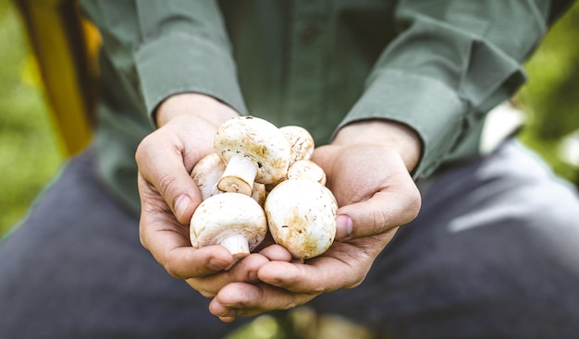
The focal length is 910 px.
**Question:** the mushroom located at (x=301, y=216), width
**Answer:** 49 mm.

